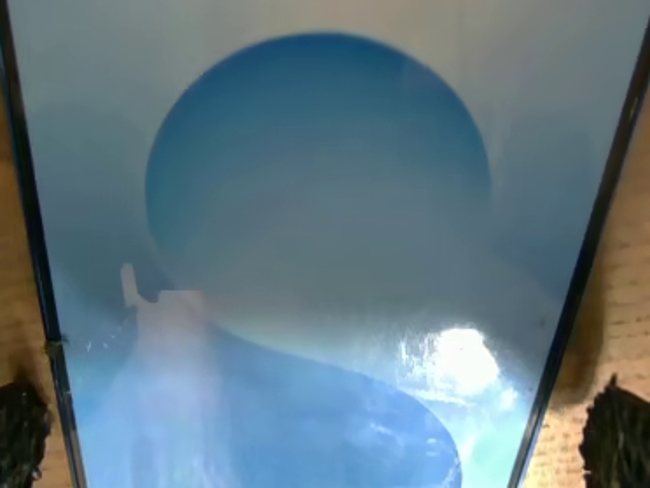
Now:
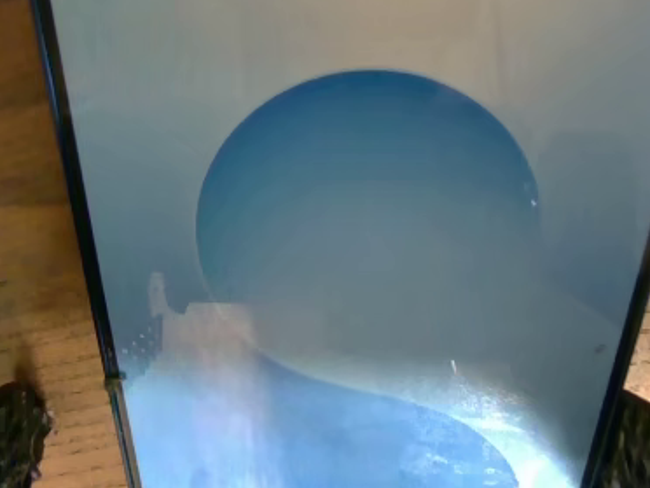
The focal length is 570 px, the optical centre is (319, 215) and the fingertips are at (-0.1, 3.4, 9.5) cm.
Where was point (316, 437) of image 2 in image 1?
[264, 408]
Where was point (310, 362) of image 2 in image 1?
[259, 331]
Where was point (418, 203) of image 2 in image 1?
[371, 174]
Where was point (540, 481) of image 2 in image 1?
[480, 452]
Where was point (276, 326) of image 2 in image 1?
[228, 296]
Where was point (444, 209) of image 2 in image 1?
[397, 180]
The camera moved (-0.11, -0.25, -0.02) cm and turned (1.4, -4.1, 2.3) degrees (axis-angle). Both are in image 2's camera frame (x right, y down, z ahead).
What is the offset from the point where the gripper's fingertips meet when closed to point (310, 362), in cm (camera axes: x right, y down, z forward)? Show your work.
In image 1: (259, 331)
Lens distortion: small
With the camera's turn undone = (259, 331) rotated by (-1.4, 4.1, -2.3) degrees = (305, 347)
Parallax in y = 347 − 362 = -15 px
Pixels from centre = 347 − 215 = 132 px
Depth = (focal length × move down − pixels from centre × move ahead) / parallax = (570 × (-0.25) − 132 × (-0.02)) / (-15) = (-142.5 − (-2.64)) / (-15) = -139.86 / (-15) = 9.3 cm
Right of the camera = (x − centre x) × depth / focal length = (310 − 319) × 9.3 / 570 = -0.1 cm
Down from the camera = (y − centre y) × depth / focal length = (362 − 215) × 9.3 / 570 = 2.4 cm
Offset = (right, down, depth) − fingertips = (-0.1, 2.4, 9.3) − (-0.1, 3.4, 9.5) = (0.0, -1.0, -0.2) cm
Is that point where the fingertips would close? yes
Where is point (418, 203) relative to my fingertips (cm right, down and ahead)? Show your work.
In image 1: (371, 174)
Lens distortion: small
With the camera's turn undone = (371, 174) rotated by (-1.4, 4.1, -2.3) degrees = (411, 185)
Parallax in y = 185 − 203 = -18 px
Pixels from centre = 185 − 215 = -30 px
Depth = (focal length × move down − pixels from centre × move ahead) / parallax = (570 × (-0.25) − (-30) × (-0.02)) / (-18) = (-142.5 − 0.6) / (-18) = -143.1 / (-18) = 7.9 cm
Right of the camera = (x − centre x) × depth / focal length = (418 − 319) × 7.9 / 570 = 1.4 cm
Down from the camera = (y − centre y) × depth / focal length = (203 − 215) × 7.9 / 570 = -0.2 cm
Offset = (right, down, depth) − fingertips = (1.4, -0.2, 7.9) − (-0.1, 3.4, 9.5) = (1.5, -3.6, -1.6) cm
Is that point where the fingertips would close? no
